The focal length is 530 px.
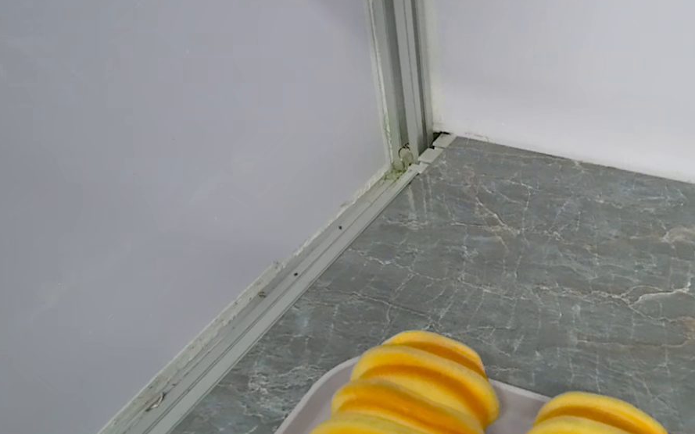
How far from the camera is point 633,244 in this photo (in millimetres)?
311

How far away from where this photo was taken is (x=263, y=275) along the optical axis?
376mm

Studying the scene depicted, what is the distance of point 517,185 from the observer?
0.392m

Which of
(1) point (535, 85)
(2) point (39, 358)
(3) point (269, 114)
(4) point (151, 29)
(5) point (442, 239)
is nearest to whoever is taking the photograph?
(2) point (39, 358)

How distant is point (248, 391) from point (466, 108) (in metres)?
0.309

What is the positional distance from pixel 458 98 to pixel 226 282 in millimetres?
250

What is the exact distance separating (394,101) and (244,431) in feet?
0.997

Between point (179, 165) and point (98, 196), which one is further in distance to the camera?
point (179, 165)

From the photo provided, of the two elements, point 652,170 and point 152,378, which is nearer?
point 152,378

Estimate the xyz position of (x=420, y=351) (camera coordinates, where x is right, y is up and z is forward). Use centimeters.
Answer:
(3.1, -5.2, 21.9)

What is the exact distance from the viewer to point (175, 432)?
264 millimetres

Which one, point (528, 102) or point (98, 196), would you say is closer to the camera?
point (98, 196)

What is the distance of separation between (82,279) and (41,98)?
0.249 ft

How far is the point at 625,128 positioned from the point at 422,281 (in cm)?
22.4

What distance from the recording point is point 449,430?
0.628ft

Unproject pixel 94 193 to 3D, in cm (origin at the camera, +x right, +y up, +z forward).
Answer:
(-11.0, 0.7, 30.1)

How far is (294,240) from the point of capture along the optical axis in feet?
1.314

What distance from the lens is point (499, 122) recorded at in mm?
468

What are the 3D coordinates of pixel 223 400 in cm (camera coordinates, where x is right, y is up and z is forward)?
(-5.5, -8.3, 27.4)

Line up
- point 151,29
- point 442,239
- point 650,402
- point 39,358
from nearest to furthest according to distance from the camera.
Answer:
point 650,402 < point 39,358 < point 151,29 < point 442,239

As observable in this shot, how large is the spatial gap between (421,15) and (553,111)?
0.132 meters

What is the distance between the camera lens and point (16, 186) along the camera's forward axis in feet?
0.906

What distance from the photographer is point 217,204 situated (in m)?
0.359
